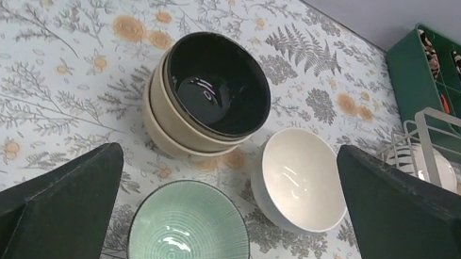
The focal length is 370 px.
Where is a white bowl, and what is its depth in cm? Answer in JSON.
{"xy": [295, 183], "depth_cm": 44.7}
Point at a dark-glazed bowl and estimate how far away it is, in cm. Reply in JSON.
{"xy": [218, 84], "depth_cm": 39.2}
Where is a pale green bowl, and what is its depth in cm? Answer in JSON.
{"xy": [189, 236], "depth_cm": 36.6}
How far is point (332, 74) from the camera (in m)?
0.617
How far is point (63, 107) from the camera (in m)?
0.371
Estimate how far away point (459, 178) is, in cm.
66.6
